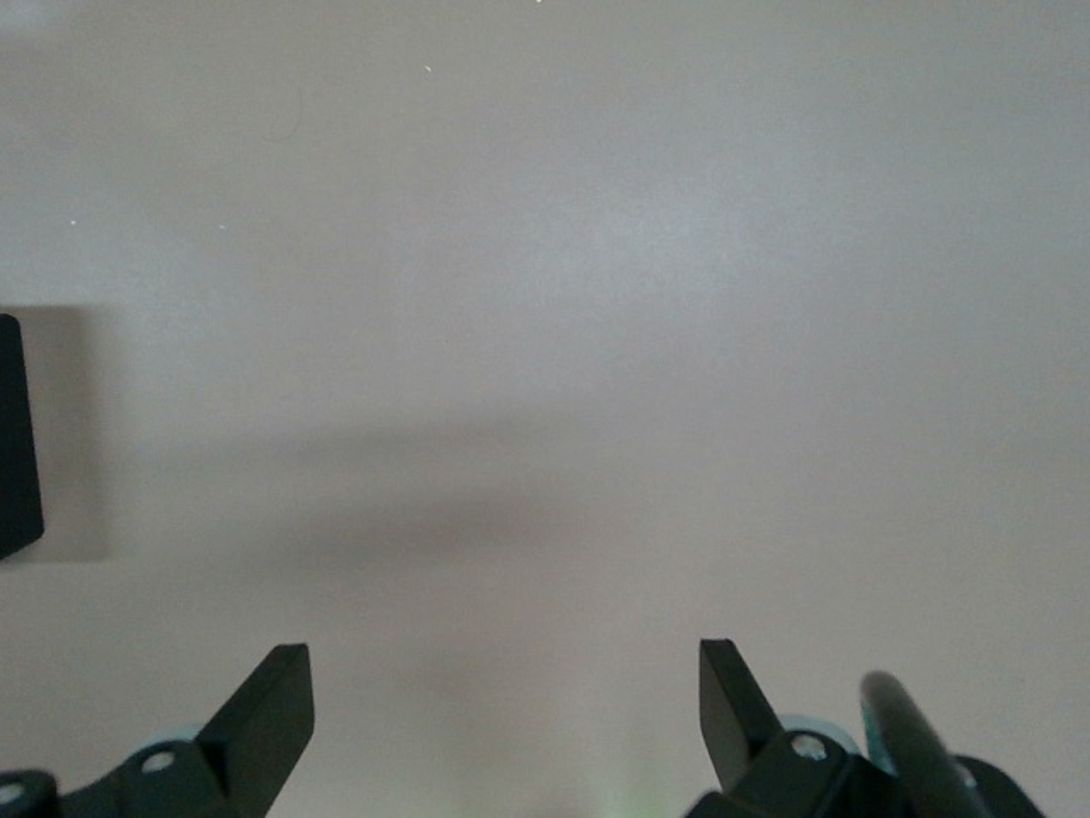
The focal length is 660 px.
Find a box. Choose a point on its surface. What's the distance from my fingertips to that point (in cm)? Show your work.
Where the fingertips would meet: at (505, 651), depth ~ 16.4 cm
Box: at (14, 435), depth ~ 60.4 cm
Forward = object depth - fingertip depth = 60.4 - 16.4 = 44.0 cm
Right of the fingertips ~ -48.4 cm
Down from the fingertips ~ -3.8 cm
Total distance = sqrt(forward**2 + right**2 + down**2) = sqrt(44.0**2 + (-48.4)**2 + (-3.8)**2) = 65.5 cm
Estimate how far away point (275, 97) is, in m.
0.594
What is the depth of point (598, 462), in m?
0.637
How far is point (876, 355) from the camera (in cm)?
61.9
